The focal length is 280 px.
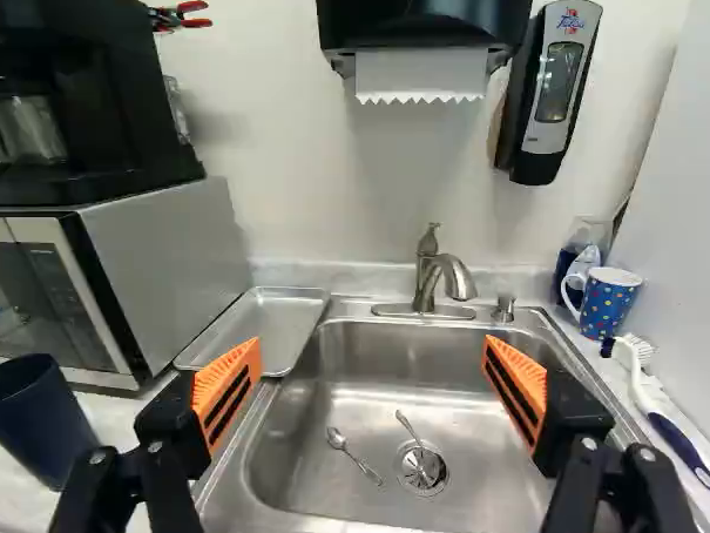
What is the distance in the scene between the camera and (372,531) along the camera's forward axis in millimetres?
297

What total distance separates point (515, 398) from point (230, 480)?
0.39m

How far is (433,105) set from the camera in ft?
2.01

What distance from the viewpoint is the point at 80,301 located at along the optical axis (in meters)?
0.40

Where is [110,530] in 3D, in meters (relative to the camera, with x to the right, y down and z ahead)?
(-0.083, 0.089, 0.091)

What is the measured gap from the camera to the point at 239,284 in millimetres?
756

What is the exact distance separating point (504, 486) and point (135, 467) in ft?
2.16

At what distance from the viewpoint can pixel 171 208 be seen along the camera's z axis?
1.730 ft

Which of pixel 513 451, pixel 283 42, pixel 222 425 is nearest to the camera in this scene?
pixel 222 425

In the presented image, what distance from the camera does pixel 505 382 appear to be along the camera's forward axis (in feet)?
0.47

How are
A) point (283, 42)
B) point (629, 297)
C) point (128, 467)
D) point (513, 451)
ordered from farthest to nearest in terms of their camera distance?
point (283, 42)
point (513, 451)
point (629, 297)
point (128, 467)

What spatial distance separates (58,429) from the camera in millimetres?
330

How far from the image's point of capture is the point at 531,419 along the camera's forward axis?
4.68 inches

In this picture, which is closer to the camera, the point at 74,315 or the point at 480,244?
the point at 74,315

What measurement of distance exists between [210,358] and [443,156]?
2.185ft

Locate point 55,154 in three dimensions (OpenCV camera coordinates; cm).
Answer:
(-49.0, -18.3, 48.0)

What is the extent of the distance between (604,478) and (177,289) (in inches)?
24.43

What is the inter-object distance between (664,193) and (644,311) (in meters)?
0.22

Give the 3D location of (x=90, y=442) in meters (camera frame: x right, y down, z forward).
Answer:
(-0.352, 0.235, 0.372)

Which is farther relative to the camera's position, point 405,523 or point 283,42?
point 283,42

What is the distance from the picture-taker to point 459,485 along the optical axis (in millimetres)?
521

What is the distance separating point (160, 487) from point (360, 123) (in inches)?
27.17

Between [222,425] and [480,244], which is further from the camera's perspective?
[480,244]
